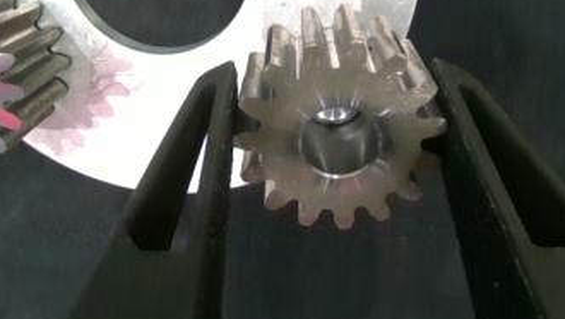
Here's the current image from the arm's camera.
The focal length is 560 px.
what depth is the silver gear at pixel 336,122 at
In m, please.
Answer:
approximately 0.11 metres
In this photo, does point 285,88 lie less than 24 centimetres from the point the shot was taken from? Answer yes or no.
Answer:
yes
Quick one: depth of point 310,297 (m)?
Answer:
approximately 0.19 metres
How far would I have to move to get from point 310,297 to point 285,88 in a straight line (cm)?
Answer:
approximately 11 centimetres
